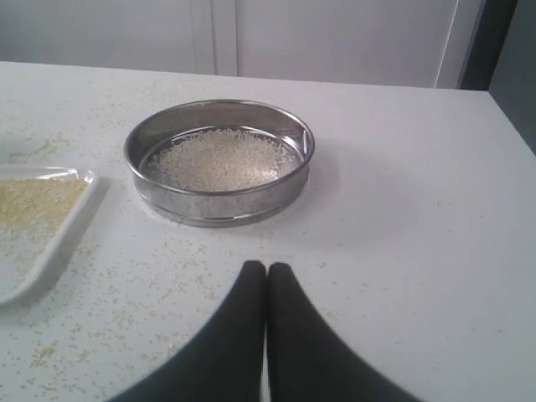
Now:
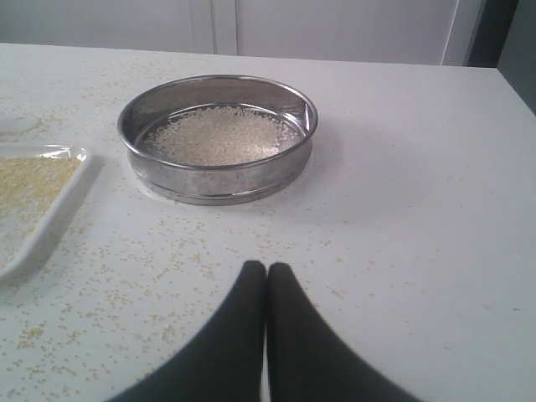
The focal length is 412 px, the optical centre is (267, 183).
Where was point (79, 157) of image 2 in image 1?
[86, 179]
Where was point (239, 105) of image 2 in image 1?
[239, 128]
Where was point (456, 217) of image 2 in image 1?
[444, 241]
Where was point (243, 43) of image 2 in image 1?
[243, 61]
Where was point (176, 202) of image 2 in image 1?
[179, 224]
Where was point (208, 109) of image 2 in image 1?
[210, 131]
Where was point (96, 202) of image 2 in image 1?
[103, 223]
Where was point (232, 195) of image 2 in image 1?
[233, 218]
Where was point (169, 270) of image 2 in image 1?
[173, 292]
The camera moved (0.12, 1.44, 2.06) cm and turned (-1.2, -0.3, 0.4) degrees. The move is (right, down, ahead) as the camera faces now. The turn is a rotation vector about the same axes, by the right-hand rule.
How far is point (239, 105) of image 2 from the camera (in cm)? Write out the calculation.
Match in image 1: (239, 128)
Lens distortion: small
Corrected for the turn = (239, 128) rotated by (1.2, 0.3, -0.4) degrees = (241, 119)
Parallax in y = 119 - 105 = 14 px
Pixels from centre = 119 - 183 = -64 px
Depth = (focal length · move down - pixels from centre · move ahead) / parallax = (412 · 1.44 - (-64) · 2.06) / 14 = (593.28 - (-131.84)) / 14 = 725.12 / 14 = 51.8 cm
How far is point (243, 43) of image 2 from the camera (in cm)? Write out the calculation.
Match in image 1: (243, 61)
Lens distortion: small
Corrected for the turn = (243, 61) rotated by (1.2, 0.3, -0.4) degrees = (244, 52)
Parallax in y = 52 - 43 = 9 px, too small to triangulate
Depth ≈ 106.5 cm
